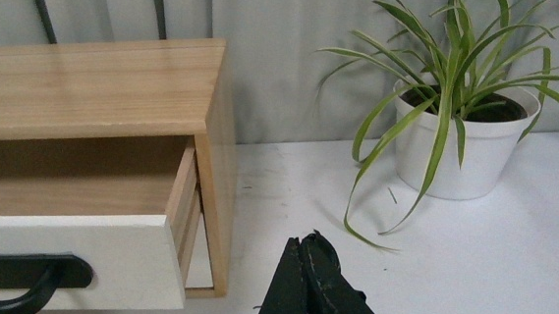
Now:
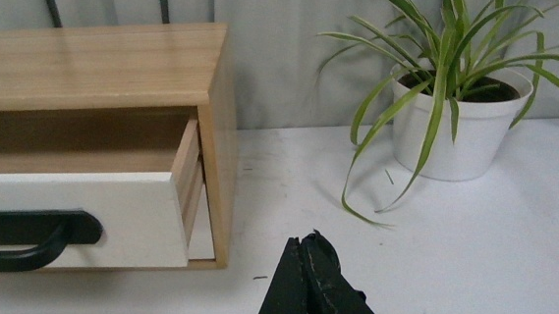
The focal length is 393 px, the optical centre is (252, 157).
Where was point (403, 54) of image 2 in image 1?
[406, 69]
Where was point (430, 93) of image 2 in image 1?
[435, 112]
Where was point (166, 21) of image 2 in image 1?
[163, 34]
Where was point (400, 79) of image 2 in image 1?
[403, 95]
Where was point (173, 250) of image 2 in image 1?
[169, 293]
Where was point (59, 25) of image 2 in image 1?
[53, 39]
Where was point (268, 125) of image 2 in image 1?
[268, 139]
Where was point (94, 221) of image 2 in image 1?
[84, 265]
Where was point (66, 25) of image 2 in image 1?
[60, 39]
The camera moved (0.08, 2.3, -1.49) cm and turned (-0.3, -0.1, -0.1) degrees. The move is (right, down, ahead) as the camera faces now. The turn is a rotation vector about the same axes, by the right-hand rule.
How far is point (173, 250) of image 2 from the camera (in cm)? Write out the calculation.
Same point in image 1: (169, 293)
Lens distortion: small
Without the rotation = (169, 293) rotated by (0.3, 0.1, 0.1) degrees = (170, 291)
Shift in y = 291 - 250 = 41 px
Pixels from centre = 291 - 157 = 134 px
Depth = (focal length · move down - pixels from centre · move ahead) / shift = (393 · 2.3 - 134 · (-1.49)) / 41 = (903.9 - (-199.66)) / 41 = 1103.56 / 41 = 26.9 cm
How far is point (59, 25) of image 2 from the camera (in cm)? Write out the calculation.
Same point in image 1: (53, 39)
Lens distortion: small
Without the rotation = (53, 39) rotated by (0.3, 0.1, 0.1) degrees = (54, 37)
Shift in y = 37 - 25 = 12 px
Pixels from centre = 37 - 157 = -120 px
Depth = (focal length · move down - pixels from centre · move ahead) / shift = (393 · 2.3 - (-120) · (-1.49)) / 12 = (903.9 - 178.8) / 12 = 725.1 / 12 = 60.4 cm
